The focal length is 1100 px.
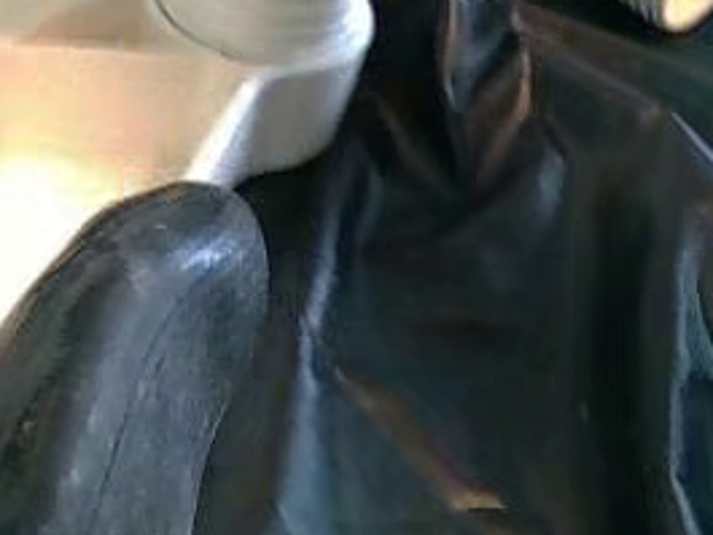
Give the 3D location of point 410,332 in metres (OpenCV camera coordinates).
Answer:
(0.010, 0.012, 0.211)

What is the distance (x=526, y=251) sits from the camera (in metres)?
0.230

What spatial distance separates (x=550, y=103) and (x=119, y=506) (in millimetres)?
205

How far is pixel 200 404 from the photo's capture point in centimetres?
8.4

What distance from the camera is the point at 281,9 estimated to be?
0.207 meters

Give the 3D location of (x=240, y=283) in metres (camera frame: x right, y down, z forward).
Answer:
(-0.010, 0.001, 0.093)

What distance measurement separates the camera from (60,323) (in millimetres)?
71

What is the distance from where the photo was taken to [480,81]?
0.256 meters

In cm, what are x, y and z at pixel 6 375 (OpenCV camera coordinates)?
(-2.1, 0.6, 6.7)

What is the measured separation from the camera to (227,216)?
3.70 inches

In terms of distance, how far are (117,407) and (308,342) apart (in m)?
0.135

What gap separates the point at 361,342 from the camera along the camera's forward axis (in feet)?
0.677

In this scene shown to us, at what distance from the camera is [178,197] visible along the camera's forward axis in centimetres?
9.2

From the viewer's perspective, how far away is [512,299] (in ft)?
0.721
